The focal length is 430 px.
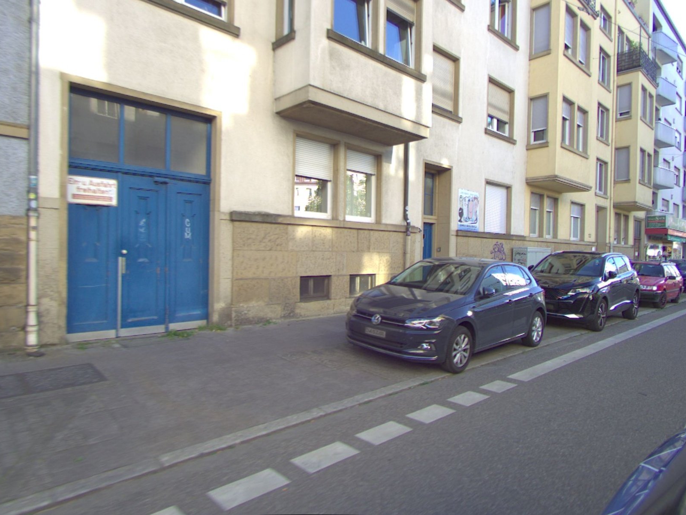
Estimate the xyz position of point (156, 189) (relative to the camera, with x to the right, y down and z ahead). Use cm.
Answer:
(-309, -109, 683)

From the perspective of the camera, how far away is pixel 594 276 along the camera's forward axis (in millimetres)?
9439

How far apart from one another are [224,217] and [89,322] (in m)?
2.69

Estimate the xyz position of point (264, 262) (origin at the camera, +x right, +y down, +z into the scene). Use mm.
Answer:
(-1502, 95, 8027)

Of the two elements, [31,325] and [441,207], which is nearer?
[31,325]

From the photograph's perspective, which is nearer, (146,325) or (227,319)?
(146,325)

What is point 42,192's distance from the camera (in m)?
5.55

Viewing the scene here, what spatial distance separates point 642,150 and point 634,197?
2.35 m

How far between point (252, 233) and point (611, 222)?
2157 cm

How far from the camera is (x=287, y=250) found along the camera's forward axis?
841cm

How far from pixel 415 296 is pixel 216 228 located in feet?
12.1

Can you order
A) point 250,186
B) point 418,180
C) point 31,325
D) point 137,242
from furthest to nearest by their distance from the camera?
point 418,180
point 250,186
point 137,242
point 31,325

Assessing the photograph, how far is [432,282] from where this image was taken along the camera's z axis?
21.1ft

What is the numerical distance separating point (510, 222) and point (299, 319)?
9915 mm

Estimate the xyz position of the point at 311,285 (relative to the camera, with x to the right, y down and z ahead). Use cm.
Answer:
(-70, 57, 910)

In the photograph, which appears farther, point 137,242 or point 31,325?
point 137,242

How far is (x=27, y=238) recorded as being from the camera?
544 centimetres

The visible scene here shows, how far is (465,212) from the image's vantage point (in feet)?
43.0

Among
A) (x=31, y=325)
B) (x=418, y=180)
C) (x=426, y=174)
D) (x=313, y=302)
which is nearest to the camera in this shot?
(x=31, y=325)

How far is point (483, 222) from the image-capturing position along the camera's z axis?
546 inches

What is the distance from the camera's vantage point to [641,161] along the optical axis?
74.5 ft

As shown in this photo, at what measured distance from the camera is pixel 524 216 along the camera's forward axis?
52.3ft

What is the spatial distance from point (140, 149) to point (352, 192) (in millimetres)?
5456
